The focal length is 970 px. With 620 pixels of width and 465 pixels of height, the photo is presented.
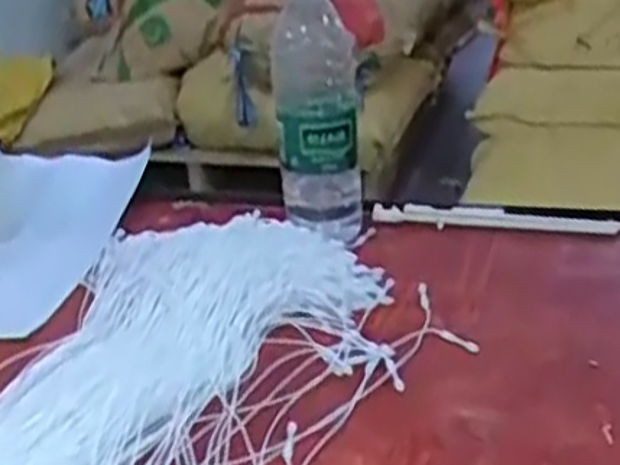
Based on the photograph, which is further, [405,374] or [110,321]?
[110,321]

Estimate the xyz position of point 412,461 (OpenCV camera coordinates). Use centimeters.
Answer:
(5.7, 12.8, 53.6)

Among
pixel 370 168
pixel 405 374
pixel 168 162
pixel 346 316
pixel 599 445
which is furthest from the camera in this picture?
pixel 168 162

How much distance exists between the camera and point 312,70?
29.94 inches

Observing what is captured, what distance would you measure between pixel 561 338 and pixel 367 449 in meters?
0.154

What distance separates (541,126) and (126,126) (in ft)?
3.881

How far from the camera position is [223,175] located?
2.837 m

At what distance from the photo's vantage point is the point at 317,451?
54.4 cm

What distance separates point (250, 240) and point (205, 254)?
0.139ft

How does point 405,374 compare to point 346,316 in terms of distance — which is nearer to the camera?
point 405,374

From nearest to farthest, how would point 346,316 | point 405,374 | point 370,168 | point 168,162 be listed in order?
point 405,374
point 346,316
point 370,168
point 168,162

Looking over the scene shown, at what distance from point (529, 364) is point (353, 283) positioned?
0.514 feet

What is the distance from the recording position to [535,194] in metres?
2.856

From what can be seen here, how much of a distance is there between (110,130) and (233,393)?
7.662 feet

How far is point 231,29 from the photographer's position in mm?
2565

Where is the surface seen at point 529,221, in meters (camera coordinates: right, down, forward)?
(0.178, -0.009, 0.781)

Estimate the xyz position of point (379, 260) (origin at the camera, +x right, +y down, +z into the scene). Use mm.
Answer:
(54, 22, 748)

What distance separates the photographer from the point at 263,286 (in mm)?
693

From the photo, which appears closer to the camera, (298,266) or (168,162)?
(298,266)

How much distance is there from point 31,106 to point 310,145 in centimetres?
226.4

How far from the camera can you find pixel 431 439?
0.549 m

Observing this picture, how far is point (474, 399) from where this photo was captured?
1.879ft

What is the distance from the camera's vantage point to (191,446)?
0.549m
